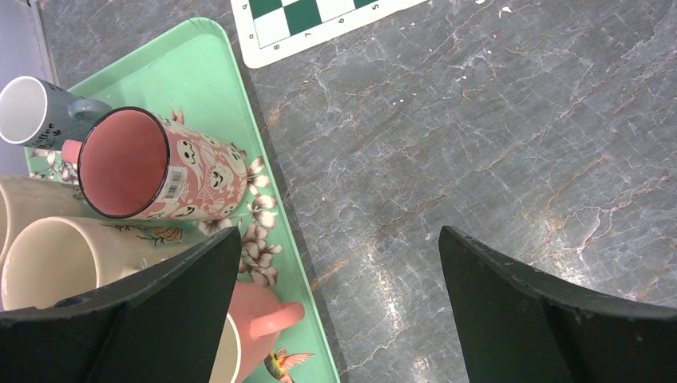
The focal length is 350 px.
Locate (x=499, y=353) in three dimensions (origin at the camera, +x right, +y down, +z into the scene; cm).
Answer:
(4.2, 4.3, 9.3)

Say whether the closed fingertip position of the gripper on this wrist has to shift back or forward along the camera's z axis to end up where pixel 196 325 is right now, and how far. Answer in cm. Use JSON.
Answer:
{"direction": "back", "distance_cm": 4.5}

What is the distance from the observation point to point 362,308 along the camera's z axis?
32.4cm

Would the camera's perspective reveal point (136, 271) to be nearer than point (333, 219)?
Yes

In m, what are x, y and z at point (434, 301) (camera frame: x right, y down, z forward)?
(0.081, 0.097, 0.309)

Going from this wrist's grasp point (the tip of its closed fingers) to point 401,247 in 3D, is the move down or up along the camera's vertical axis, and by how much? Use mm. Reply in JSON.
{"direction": "down", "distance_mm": 32}

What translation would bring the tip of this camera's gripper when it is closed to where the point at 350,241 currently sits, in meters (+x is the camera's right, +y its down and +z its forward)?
(0.008, 0.028, 0.184)

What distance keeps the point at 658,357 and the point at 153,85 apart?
0.47m

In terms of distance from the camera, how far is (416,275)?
0.32 m

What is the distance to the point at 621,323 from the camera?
0.172 feet

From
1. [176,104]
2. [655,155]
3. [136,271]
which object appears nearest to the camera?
[136,271]

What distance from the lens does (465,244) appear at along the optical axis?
0.392 ft

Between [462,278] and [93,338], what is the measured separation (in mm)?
105

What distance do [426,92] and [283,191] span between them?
0.17 metres

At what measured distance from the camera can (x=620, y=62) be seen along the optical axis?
0.945 ft

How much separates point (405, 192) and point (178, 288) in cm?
25.5

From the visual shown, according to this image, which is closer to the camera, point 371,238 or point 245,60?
point 371,238

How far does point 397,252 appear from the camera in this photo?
12.65 inches

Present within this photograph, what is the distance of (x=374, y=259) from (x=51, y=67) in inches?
19.46

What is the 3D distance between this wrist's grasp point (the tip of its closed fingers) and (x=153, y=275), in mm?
76

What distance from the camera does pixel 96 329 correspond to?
0.06m

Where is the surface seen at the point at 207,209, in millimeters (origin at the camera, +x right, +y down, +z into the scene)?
(-125, 15, 315)

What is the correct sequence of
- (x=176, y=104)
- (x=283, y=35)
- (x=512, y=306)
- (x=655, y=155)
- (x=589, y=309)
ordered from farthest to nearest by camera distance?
1. (x=176, y=104)
2. (x=283, y=35)
3. (x=655, y=155)
4. (x=512, y=306)
5. (x=589, y=309)

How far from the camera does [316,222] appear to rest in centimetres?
34.4

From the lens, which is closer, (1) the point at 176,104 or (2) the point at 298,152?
(2) the point at 298,152

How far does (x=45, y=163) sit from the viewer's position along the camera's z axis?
43.6 centimetres

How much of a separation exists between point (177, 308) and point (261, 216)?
266mm
